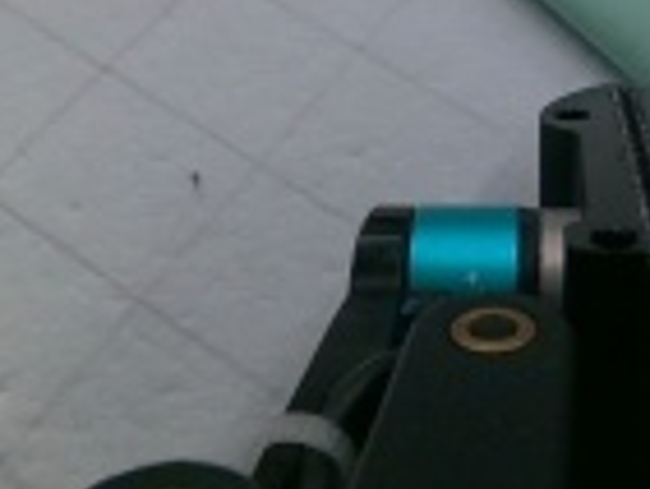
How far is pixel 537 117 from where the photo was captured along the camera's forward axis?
0.116 meters

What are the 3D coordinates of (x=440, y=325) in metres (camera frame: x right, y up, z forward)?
(0.008, -0.005, 0.068)

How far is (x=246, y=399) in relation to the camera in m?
0.105

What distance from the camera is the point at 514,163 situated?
11.3cm

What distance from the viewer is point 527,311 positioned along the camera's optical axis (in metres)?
0.067

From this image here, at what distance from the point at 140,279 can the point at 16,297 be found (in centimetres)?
1.2

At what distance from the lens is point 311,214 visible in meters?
0.113

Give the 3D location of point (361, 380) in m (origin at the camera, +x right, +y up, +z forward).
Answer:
(0.003, -0.009, 0.071)

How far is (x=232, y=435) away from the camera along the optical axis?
104mm

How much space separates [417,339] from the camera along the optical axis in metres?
0.066

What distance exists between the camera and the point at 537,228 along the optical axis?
0.076 metres

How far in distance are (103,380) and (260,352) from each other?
0.015 m

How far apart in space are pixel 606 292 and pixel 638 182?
0.013 metres

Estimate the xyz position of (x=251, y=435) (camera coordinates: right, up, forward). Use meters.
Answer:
(-0.007, -0.018, 0.103)

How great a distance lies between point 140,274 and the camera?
0.112 metres

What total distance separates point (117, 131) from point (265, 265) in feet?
0.081
